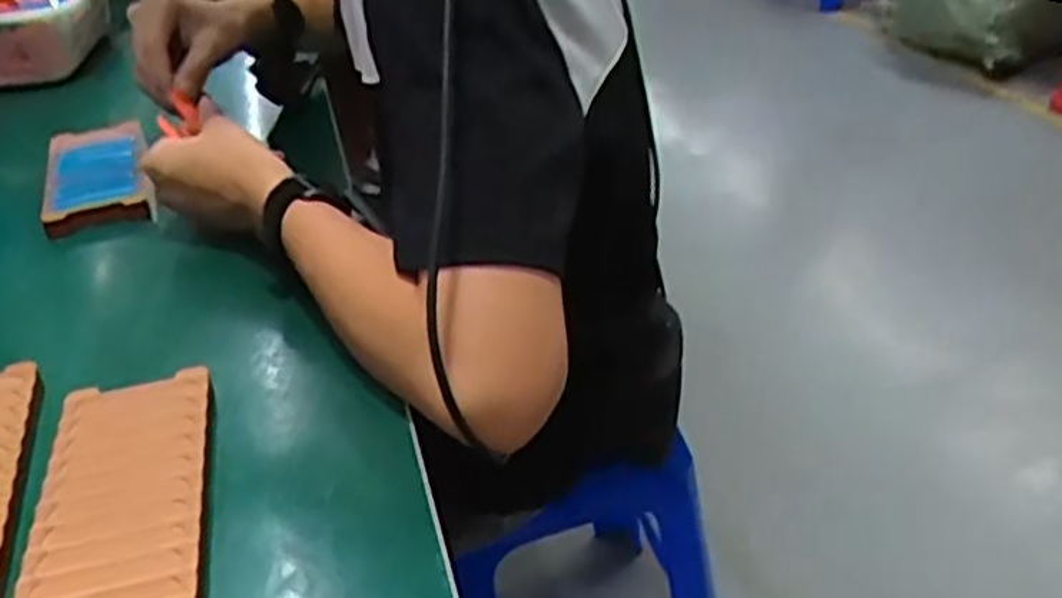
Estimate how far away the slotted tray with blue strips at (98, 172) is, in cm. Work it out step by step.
Edge pixels: (40, 214), (155, 194)
Physical size: about 9.5 cm
Apparent size = sqrt((155 - 40)^2 + (214 - 194)^2) = 117 px
Focal length: about 940 px
Distance = focal length * physical size / apparent size = 940 * 9.5 / 117 = 76.3 cm
